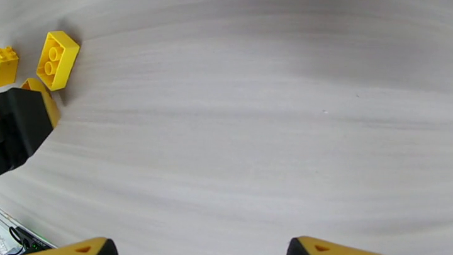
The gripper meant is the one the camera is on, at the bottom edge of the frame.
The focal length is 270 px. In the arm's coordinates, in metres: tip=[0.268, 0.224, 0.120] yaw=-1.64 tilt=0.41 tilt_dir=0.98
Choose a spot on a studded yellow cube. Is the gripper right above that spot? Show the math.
Studded yellow cube: pixel (4, 62)
Where the gripper would land: (263, 151)
Gap right in the picture ≈ -0.292 m
Gap up in the picture ≈ 0.078 m
Picture right, in the arm's axes = (cos(yaw), sin(yaw)) = (cos(-1.64), sin(-1.64)) = (-0.069, -0.998)
Picture up, in the arm's axes = (-sin(yaw), cos(yaw)) = (0.998, -0.069)
Move = gap right × picture right + gap up × picture up = -0.292 × (-0.069, -0.998) + 0.078 × (0.998, -0.069) = (0.098, 0.286) m
Target = tip + move = (0.268, 0.224) + (0.098, 0.286) = (0.366, 0.510) m
Distance to move = √(0.098² + 0.286²) = 0.302 m
Lined up (within 0.02 m)? 0.302 ≥ 0.02, so no
